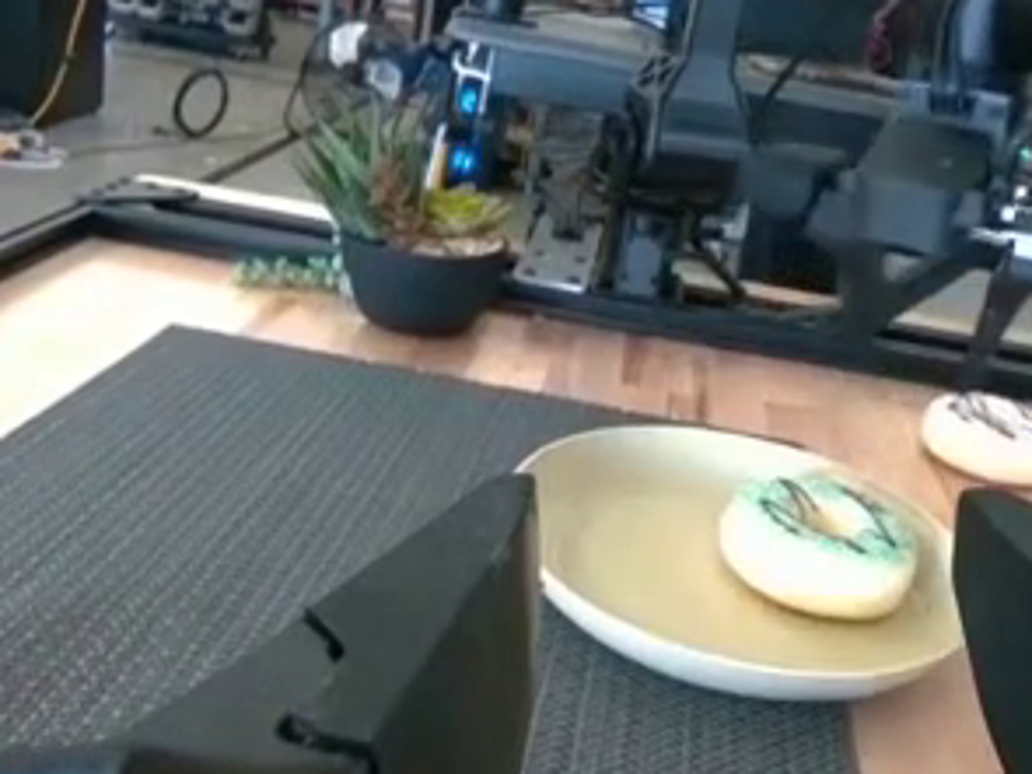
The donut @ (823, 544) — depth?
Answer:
437mm
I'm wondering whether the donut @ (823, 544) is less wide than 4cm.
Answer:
no
